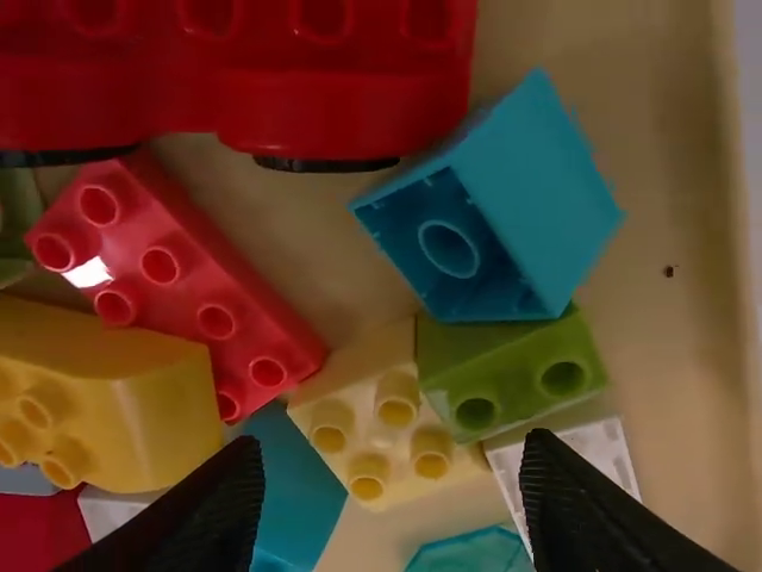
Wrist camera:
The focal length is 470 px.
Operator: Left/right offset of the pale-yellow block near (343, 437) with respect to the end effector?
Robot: left 0.4in
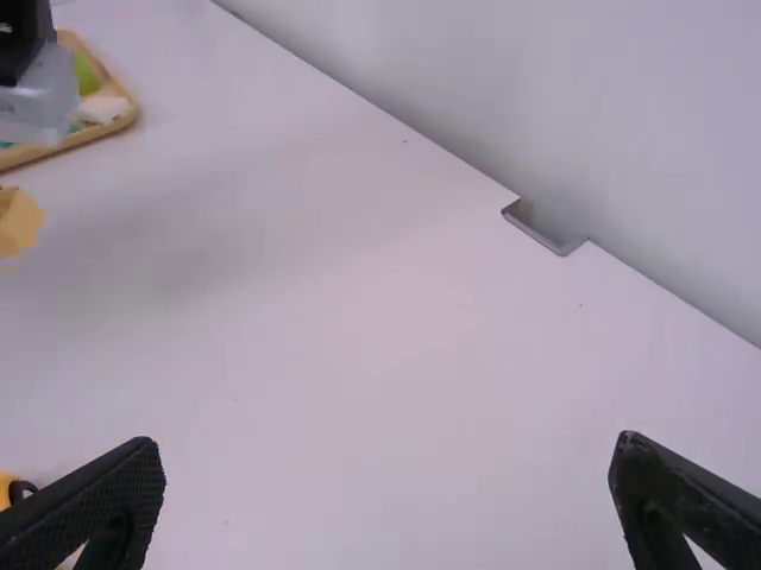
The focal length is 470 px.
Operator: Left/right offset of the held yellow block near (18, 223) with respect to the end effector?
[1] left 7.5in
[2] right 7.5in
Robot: [1] left 7.5in
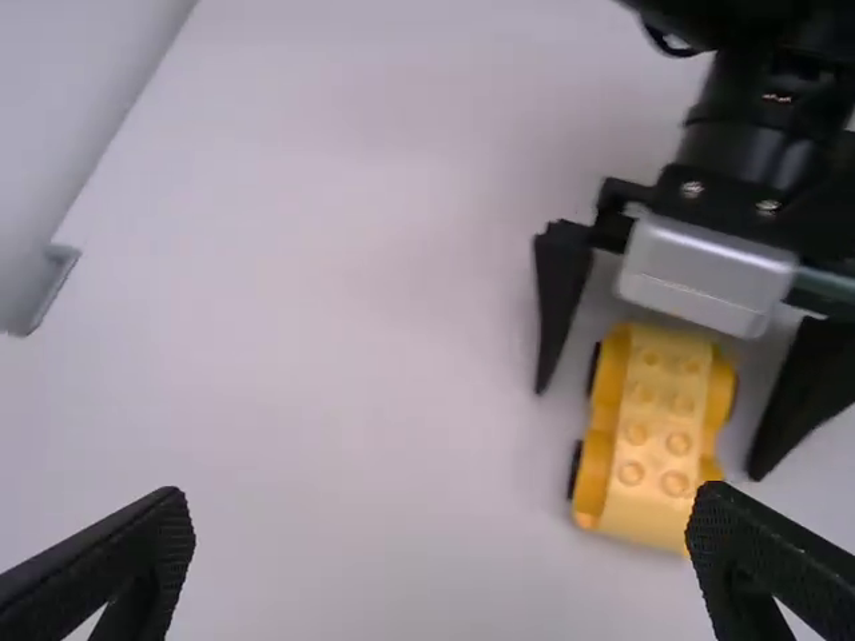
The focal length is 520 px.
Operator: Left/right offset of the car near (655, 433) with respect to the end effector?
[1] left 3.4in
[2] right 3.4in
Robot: [2] right 3.4in
